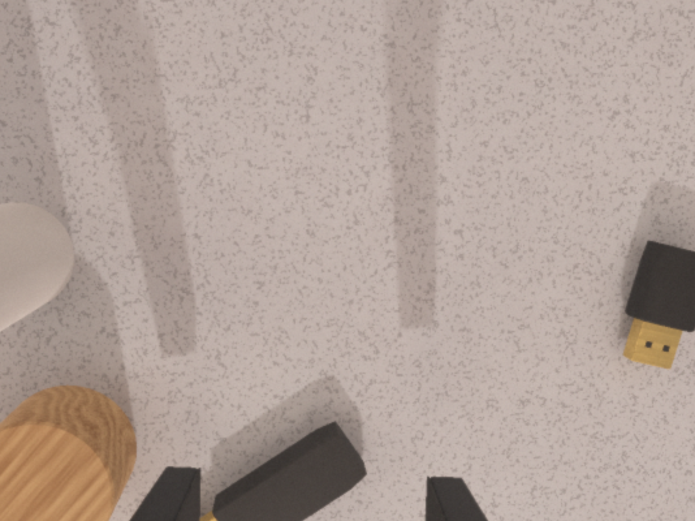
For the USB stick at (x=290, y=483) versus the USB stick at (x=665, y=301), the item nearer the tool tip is the USB stick at (x=290, y=483).
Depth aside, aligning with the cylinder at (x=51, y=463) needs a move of 64 mm left and 11 mm up.
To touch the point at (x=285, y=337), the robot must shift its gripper 8 mm left, 36 mm up and 20 mm forward.
